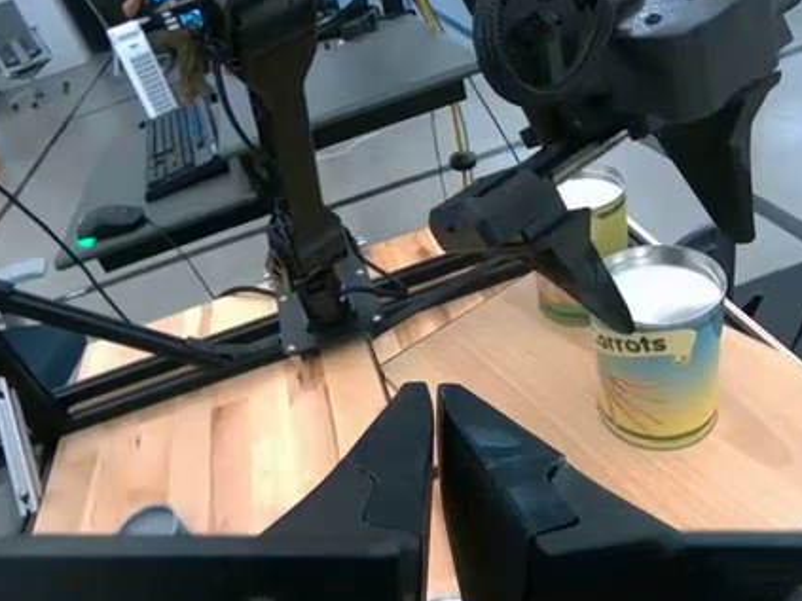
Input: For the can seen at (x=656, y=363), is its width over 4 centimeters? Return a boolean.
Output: true
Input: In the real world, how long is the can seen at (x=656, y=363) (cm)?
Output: around 11.6 centimeters
